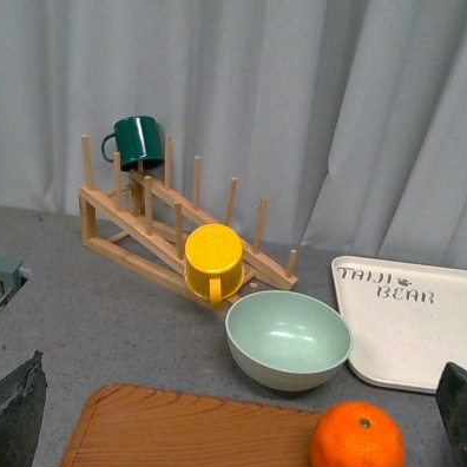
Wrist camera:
[request] In which lateral direction, left or right, does the orange sit relative to the gripper?
A. right
B. left
[reply] A
[request] Give me the range from the camera to the orange.
A. 95 cm
B. 59 cm
C. 154 cm
D. 36 cm
[reply] D
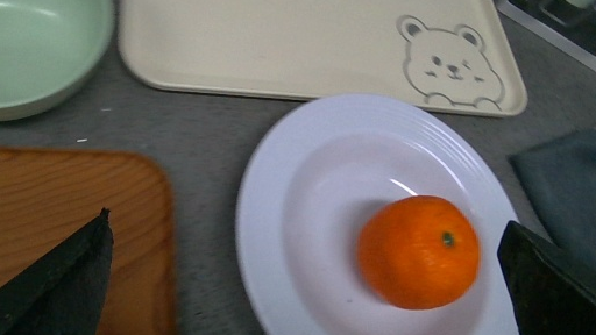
[request] In which lateral direction, left or right, does the grey cloth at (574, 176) sit relative to the gripper?
A. right
B. left
[reply] A
[request] Give me the range from the camera to the grey cloth.
A. 11 cm
B. 42 cm
C. 81 cm
D. 22 cm
[reply] B
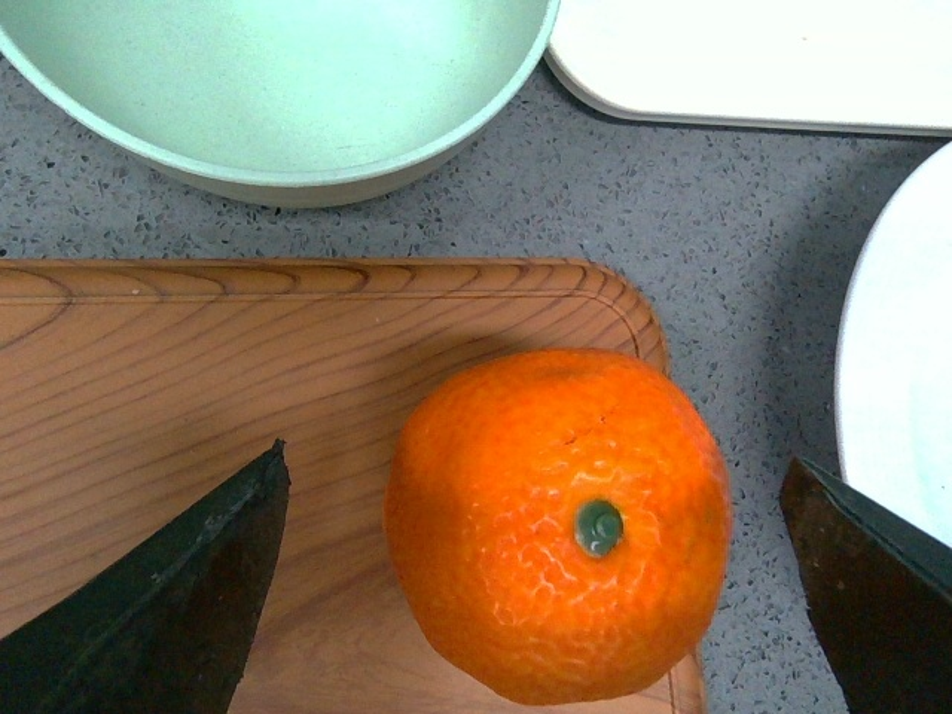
[request] Give me the range from the camera to the orange.
A. 10 cm
B. 5 cm
[reply] A
